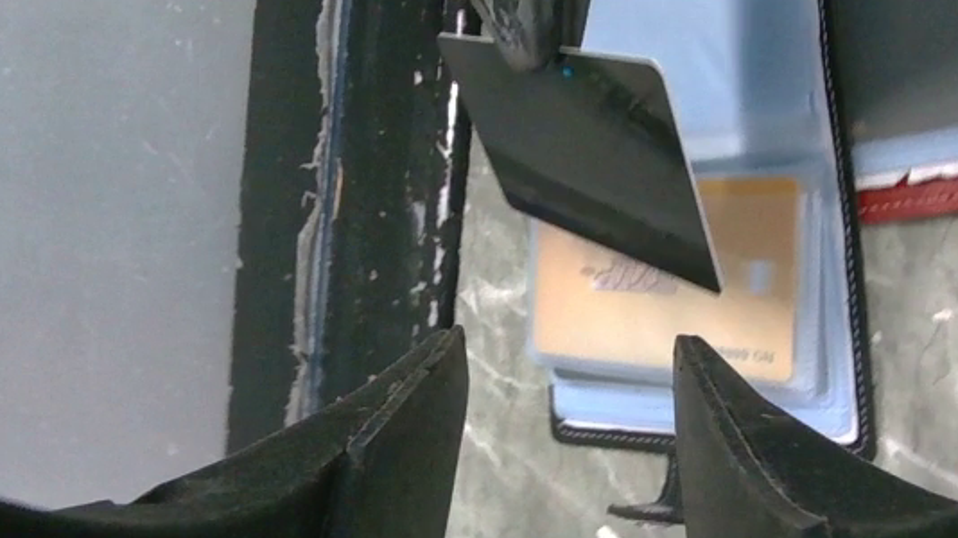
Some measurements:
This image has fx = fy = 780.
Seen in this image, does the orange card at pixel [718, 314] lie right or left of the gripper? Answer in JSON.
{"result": "right"}
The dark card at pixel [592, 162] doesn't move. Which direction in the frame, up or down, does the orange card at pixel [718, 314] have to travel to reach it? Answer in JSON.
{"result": "up"}
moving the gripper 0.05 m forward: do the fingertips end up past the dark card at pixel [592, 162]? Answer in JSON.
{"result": true}
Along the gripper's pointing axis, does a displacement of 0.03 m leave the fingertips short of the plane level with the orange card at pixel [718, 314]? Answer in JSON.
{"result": true}
